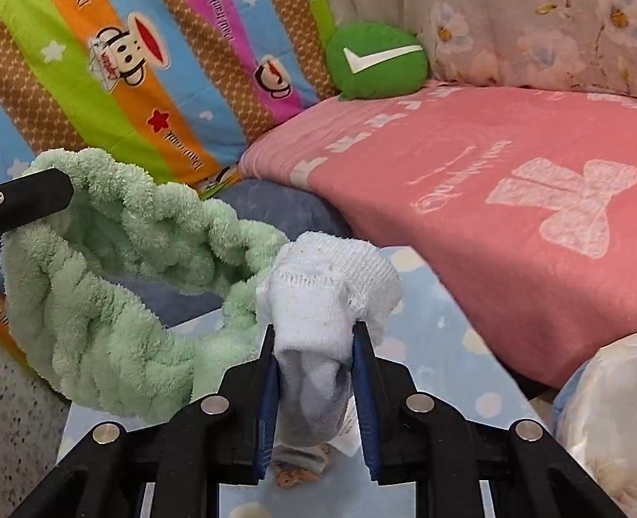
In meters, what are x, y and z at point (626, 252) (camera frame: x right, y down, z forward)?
(0.394, -0.004, 0.336)

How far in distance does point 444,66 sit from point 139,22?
964 mm

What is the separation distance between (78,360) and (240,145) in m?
1.056

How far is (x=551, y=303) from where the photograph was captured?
40.0 cm

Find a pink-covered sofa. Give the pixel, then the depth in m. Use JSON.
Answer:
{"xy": [576, 206], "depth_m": 0.433}

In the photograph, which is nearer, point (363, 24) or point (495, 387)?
point (495, 387)

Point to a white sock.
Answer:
[326, 299]

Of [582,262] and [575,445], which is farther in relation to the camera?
[582,262]

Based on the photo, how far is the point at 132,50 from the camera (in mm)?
743

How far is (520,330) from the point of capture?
469mm

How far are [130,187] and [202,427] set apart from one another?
115mm

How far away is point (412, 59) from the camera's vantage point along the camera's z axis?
107.6cm

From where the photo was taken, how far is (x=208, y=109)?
953 mm

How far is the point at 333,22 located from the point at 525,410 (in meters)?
1.308

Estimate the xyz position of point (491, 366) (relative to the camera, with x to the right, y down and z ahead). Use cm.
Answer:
(19.3, 12.1, 35.7)

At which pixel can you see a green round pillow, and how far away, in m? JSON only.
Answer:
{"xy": [375, 60], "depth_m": 1.087}

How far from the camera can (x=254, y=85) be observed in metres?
1.016

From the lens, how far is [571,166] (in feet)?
1.658

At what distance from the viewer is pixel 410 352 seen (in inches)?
16.32

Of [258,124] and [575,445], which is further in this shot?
[258,124]
